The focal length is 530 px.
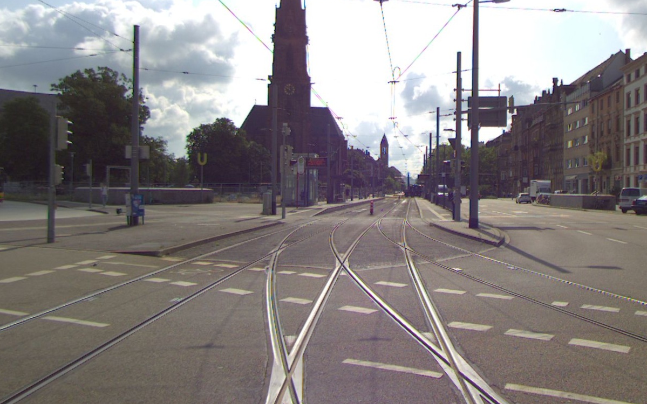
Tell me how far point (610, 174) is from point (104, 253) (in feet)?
235

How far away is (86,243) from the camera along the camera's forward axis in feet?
46.5

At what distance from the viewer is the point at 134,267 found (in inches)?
399

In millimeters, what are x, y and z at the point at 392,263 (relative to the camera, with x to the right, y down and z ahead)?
(1425, 1212, 10791)

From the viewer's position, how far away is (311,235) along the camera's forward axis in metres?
17.7

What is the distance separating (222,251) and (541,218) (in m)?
17.7

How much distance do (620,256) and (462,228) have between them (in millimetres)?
8630

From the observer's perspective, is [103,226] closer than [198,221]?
Yes

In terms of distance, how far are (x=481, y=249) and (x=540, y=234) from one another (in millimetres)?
5004

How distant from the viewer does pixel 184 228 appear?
64.0 feet

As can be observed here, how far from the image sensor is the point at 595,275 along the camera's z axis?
29.7 ft

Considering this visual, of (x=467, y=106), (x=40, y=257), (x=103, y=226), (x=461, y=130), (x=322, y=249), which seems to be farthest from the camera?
(x=461, y=130)

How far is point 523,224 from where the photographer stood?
21.2 m

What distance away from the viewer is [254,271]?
971 centimetres

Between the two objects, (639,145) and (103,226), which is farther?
(639,145)

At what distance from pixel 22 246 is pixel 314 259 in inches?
291

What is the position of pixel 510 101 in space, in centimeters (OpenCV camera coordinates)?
(975, -504, 2674)

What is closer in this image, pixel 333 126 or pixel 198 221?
pixel 198 221

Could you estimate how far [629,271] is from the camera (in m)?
9.38

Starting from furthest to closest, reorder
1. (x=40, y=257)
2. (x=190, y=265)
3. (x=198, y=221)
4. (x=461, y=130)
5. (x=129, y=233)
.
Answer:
1. (x=461, y=130)
2. (x=198, y=221)
3. (x=129, y=233)
4. (x=40, y=257)
5. (x=190, y=265)

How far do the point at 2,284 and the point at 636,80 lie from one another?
227ft

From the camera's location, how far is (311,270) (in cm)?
978

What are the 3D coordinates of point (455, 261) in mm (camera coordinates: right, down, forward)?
(2743, 1194, 10847)
